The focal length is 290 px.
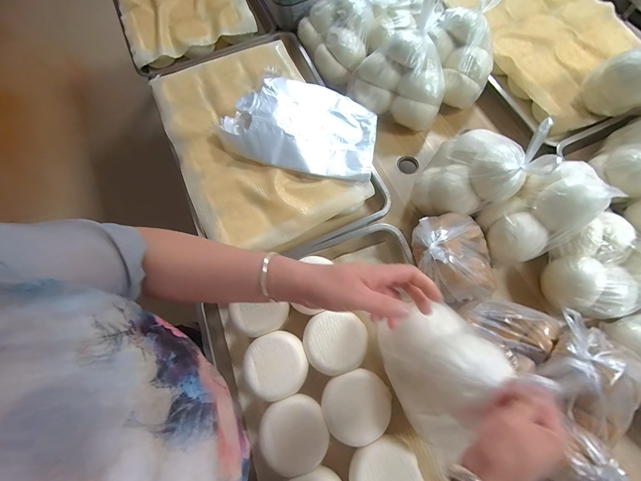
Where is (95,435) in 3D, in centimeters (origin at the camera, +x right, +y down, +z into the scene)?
(-14.8, 12.8, 19.2)

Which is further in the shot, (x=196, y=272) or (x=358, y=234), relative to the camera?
(x=358, y=234)

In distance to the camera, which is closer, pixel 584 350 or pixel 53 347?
pixel 53 347

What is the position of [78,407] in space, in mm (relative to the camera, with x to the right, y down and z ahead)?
(-156, 108, 188)

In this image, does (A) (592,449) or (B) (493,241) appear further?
(B) (493,241)

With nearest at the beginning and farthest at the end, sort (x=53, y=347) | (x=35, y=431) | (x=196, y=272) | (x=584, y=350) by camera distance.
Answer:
(x=35, y=431), (x=53, y=347), (x=196, y=272), (x=584, y=350)

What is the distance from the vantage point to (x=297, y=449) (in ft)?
1.403

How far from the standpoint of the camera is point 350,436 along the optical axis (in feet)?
1.412

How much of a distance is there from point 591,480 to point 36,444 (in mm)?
555

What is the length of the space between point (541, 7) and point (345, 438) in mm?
1085

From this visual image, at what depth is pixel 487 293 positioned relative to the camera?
520mm

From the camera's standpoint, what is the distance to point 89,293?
223 mm

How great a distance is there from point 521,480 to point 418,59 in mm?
687

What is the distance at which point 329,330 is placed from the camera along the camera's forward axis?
479 mm

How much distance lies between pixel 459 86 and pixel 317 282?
25.19 inches

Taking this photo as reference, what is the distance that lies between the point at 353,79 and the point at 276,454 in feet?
2.508

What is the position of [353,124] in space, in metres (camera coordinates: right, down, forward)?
(0.074, -0.260, 0.654)

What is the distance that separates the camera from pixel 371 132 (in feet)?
2.070

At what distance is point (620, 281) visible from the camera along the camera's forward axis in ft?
1.604

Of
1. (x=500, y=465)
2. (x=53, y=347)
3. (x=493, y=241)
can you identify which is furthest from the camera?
(x=493, y=241)

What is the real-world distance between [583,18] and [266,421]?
1.149 metres

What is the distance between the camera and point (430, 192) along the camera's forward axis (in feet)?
1.895

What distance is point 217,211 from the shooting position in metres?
0.600
